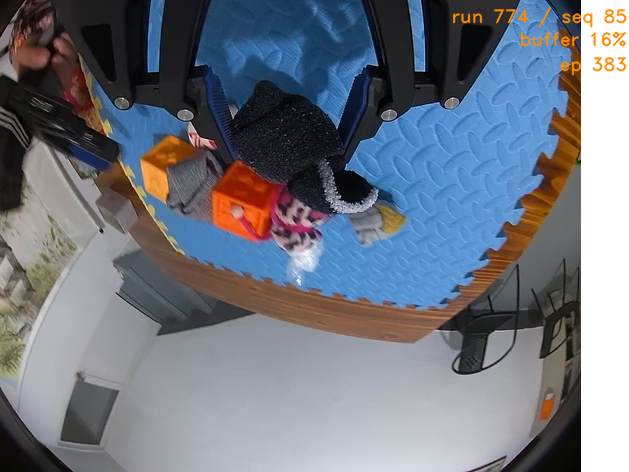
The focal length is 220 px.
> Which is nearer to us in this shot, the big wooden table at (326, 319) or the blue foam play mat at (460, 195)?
blue foam play mat
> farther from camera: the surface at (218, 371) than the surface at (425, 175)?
yes
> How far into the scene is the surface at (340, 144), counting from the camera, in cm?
9.5
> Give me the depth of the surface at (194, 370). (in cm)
150.6
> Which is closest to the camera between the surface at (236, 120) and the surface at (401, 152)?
surface at (236, 120)
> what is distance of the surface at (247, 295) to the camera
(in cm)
59.9
